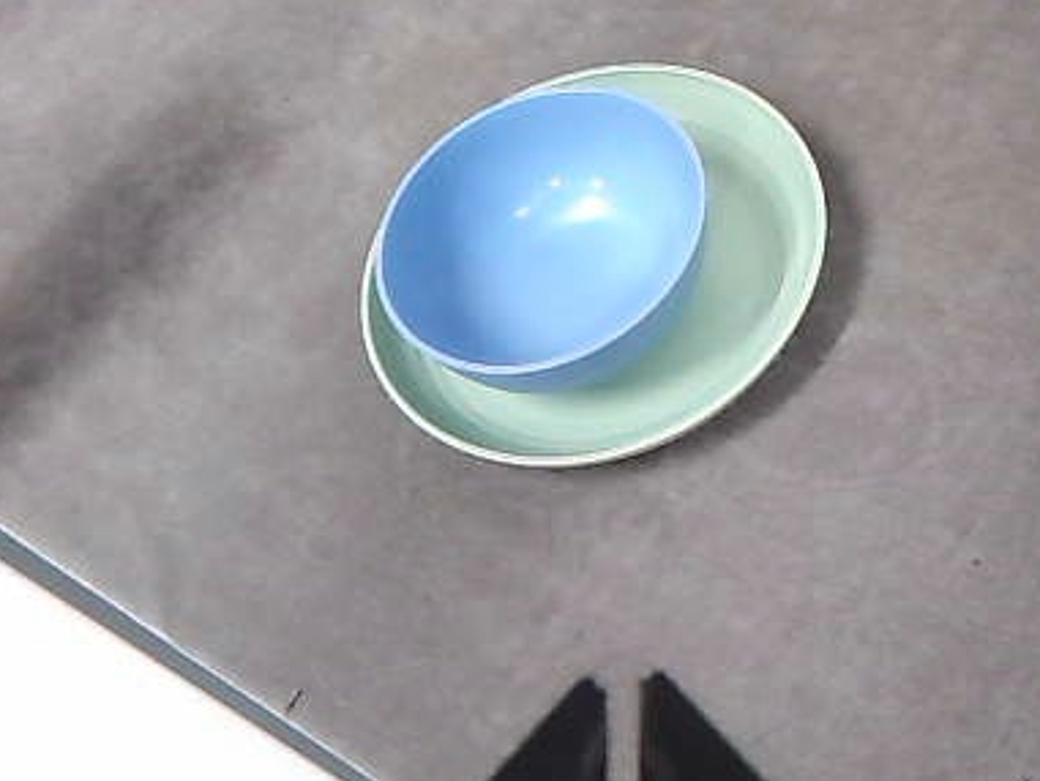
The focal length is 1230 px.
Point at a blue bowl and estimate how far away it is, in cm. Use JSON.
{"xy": [536, 241], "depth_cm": 52.8}
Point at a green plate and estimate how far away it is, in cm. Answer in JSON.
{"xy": [762, 178], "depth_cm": 51.4}
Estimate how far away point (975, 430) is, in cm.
44.6
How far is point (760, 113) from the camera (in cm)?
51.6
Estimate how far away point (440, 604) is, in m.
0.47
